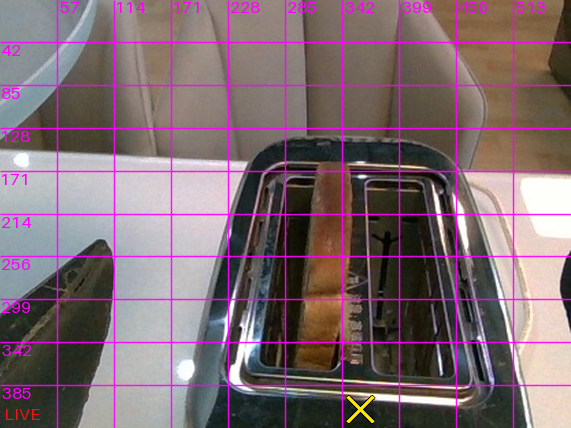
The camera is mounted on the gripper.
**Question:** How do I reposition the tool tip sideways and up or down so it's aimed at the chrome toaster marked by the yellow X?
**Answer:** 0.8 inches right, 5.6 inches down

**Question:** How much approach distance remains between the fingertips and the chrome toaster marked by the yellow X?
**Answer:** about 2.6 inches

